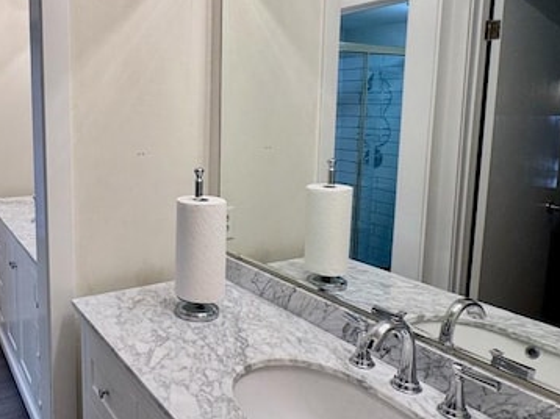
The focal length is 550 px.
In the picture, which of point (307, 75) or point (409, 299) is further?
point (307, 75)

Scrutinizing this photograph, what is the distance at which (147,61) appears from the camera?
1734 millimetres

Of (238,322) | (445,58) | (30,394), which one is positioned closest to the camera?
(445,58)

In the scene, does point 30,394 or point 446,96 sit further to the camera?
point 30,394

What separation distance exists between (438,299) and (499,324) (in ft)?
0.49

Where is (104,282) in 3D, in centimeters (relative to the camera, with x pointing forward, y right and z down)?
(175, -58, 24)

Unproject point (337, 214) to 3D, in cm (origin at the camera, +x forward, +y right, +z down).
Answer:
(155, 15, 2)

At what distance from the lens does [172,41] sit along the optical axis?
1.78m

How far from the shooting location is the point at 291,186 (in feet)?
5.65

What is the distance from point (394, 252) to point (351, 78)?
1.60ft

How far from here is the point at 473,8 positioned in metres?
1.20

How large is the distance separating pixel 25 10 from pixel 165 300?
2.56 meters

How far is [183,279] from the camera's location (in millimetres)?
1538

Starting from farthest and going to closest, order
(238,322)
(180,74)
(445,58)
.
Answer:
(180,74) > (238,322) > (445,58)

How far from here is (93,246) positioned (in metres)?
1.71

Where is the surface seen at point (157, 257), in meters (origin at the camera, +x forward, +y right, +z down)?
(1.87, -0.43, 0.17)

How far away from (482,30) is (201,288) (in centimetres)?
92

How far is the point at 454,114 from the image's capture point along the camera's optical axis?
4.16ft

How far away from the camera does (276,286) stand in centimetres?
169

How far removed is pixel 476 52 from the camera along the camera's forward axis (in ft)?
3.96

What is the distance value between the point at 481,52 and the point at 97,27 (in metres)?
1.07

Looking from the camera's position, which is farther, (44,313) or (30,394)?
(30,394)

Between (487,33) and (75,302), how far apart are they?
1.30 meters
